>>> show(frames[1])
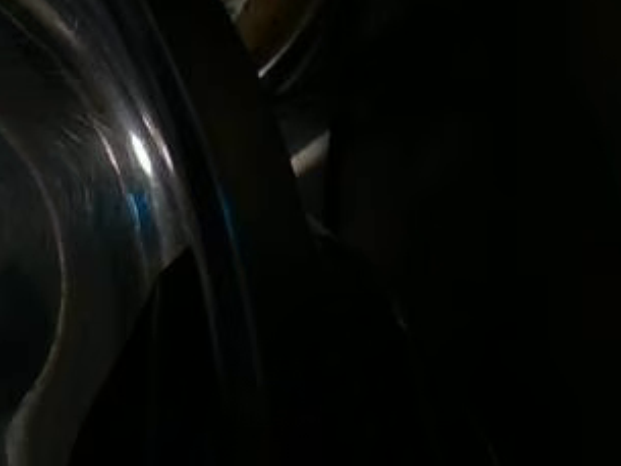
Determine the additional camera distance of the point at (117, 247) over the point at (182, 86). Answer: 0.050m
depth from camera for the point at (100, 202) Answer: 0.119m
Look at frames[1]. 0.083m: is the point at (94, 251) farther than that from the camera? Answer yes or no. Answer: Yes
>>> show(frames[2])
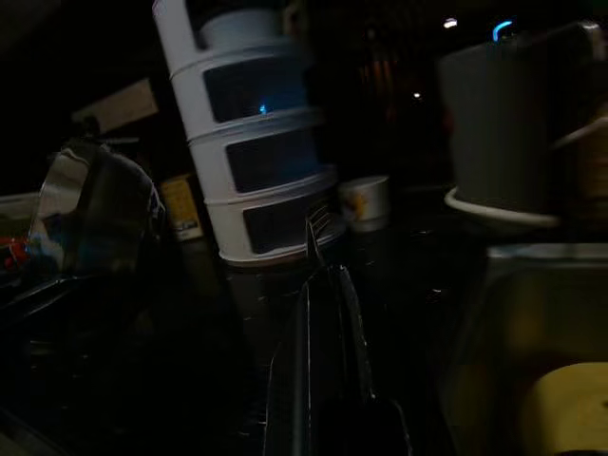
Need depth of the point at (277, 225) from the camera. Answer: 0.566m
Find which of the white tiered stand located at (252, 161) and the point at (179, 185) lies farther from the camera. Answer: The point at (179, 185)
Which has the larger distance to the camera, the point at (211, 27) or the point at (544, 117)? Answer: The point at (211, 27)
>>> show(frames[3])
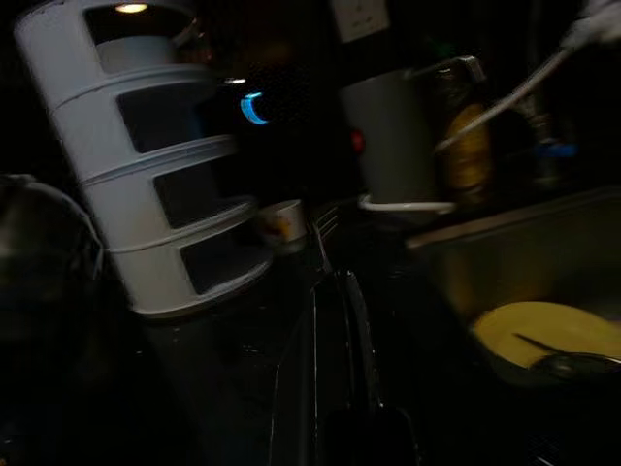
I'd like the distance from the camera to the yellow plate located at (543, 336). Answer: 0.538m
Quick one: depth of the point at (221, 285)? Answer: 0.535m
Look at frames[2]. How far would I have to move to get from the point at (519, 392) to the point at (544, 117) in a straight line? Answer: 0.313m
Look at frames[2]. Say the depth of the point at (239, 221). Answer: 0.561m
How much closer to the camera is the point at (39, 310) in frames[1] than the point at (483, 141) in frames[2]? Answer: 0.318m
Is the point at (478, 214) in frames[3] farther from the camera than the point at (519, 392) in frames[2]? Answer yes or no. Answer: Yes
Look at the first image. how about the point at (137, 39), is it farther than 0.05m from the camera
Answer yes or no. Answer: Yes
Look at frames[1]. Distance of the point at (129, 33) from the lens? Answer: 0.070m
